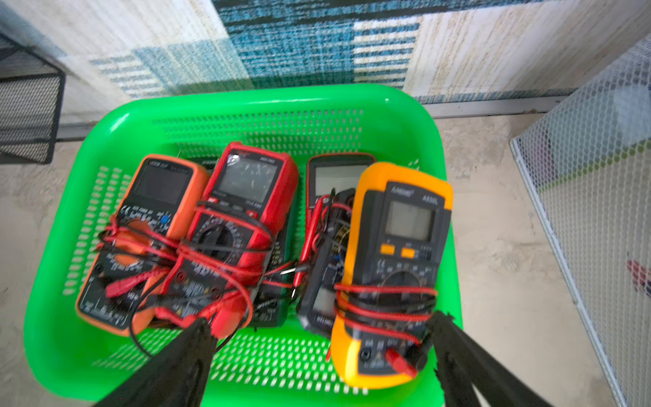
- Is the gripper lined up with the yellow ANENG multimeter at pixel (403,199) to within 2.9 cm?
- no
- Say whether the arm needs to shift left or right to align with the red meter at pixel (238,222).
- left
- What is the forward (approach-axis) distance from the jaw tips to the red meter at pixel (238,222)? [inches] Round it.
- 4 in
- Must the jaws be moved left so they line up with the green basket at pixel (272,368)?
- yes
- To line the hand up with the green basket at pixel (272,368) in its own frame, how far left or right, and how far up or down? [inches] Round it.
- 2 in to the left, then 5 in down
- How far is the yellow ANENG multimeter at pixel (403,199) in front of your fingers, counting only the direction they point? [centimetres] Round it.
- 8 cm
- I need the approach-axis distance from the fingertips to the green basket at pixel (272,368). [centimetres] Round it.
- 6 cm
